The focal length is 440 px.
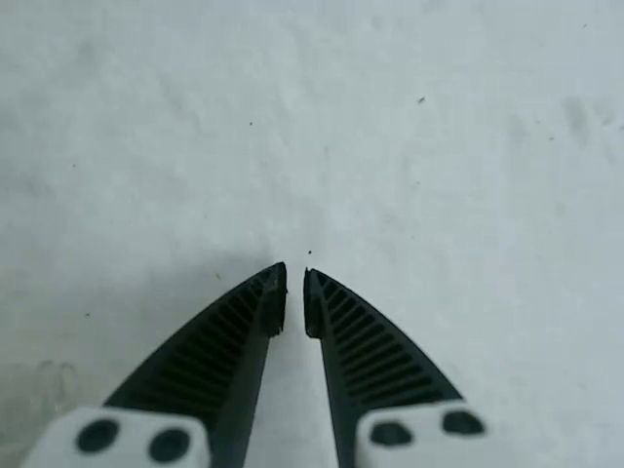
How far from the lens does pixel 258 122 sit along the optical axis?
18.6 cm

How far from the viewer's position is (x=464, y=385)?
18.3 centimetres

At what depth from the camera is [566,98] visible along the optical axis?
8.47 inches

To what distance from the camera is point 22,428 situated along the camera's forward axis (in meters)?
0.151

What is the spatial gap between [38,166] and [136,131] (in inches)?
1.50

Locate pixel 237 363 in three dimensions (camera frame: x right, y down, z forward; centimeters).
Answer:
(-1.9, 2.9, 9.9)

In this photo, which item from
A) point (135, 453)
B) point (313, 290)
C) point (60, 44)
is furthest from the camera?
point (60, 44)

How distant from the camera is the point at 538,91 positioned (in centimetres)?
21.2

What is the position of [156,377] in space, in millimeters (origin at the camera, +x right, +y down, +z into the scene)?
(-34, 29, 90)

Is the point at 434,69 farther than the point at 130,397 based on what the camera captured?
Yes

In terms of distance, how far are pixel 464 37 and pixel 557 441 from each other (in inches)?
7.25

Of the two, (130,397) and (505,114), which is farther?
(505,114)

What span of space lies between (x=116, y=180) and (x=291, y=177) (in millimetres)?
68

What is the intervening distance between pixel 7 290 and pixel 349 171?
13.7 centimetres

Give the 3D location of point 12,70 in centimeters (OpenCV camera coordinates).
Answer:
(-12.3, -6.5, 17.4)

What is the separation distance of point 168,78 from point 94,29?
1.45 inches

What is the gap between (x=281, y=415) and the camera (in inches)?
6.62

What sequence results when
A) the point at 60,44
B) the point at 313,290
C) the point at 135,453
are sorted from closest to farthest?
the point at 135,453, the point at 313,290, the point at 60,44

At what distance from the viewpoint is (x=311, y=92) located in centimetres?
19.2

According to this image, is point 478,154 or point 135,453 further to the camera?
point 478,154

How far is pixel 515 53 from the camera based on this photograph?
21.4 centimetres

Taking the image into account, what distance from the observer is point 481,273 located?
0.192 metres

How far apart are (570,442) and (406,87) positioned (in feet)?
0.552
